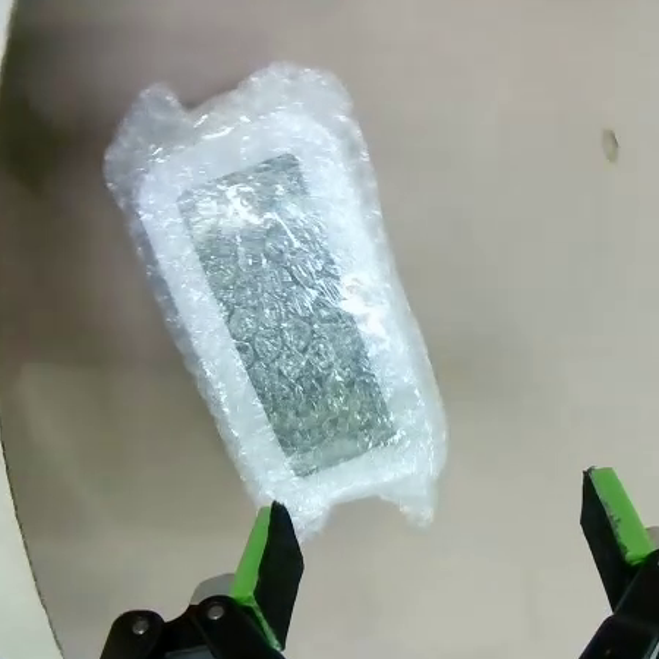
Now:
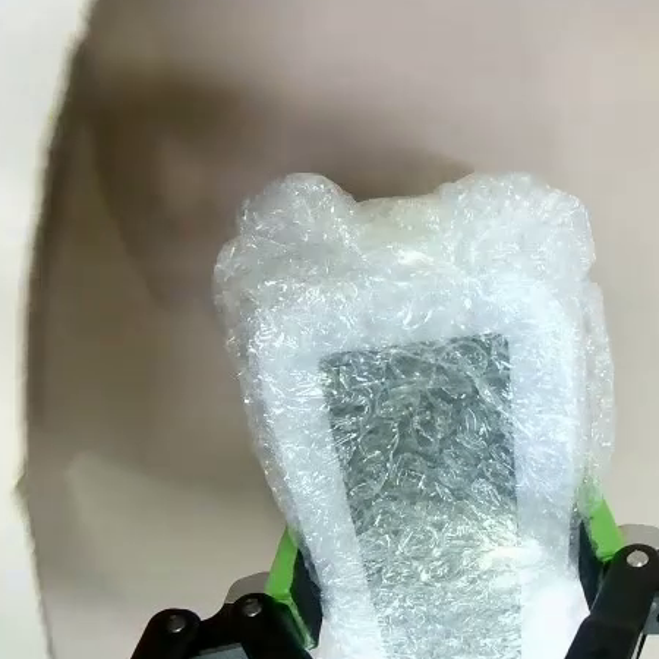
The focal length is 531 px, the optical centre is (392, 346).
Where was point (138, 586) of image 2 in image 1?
[105, 484]
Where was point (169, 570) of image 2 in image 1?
[128, 457]
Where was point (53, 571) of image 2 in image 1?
[28, 495]
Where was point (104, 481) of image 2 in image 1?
[56, 381]
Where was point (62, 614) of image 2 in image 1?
[44, 541]
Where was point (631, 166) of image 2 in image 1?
[446, 17]
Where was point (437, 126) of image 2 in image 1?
[274, 17]
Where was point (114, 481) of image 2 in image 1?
[65, 378]
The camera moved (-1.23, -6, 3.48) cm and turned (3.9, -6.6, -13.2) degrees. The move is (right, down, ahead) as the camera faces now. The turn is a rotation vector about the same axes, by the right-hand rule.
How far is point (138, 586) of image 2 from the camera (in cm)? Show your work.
In image 1: (105, 484)
Lens distortion: too large to triangulate
Estimated depth ≈ 21.6 cm
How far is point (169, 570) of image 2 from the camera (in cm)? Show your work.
In image 1: (128, 457)
Lens distortion: too large to triangulate
Estimated depth ≈ 21.7 cm
